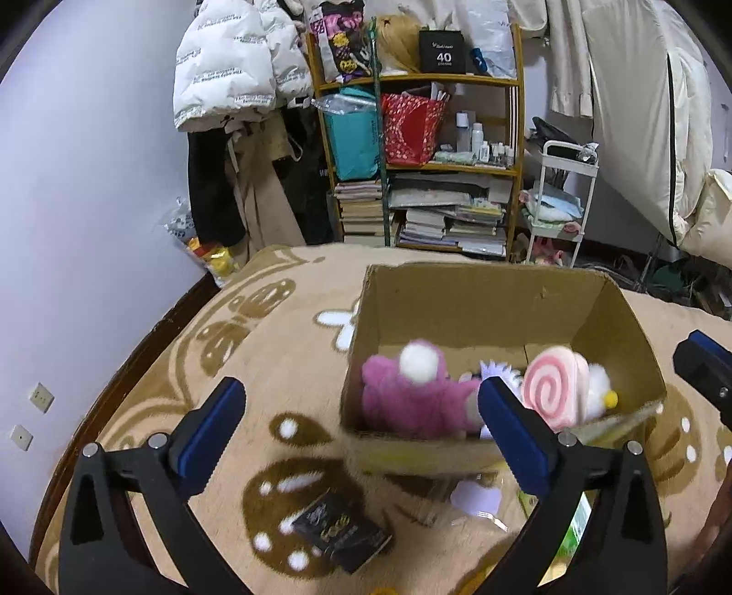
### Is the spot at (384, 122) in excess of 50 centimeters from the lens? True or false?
true

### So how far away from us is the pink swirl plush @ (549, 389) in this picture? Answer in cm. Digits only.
17.9

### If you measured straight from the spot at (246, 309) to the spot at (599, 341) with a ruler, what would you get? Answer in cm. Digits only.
46.3

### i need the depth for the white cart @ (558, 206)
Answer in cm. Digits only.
70.0

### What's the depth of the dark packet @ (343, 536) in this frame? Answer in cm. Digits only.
15.2

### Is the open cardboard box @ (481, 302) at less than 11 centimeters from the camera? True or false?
false

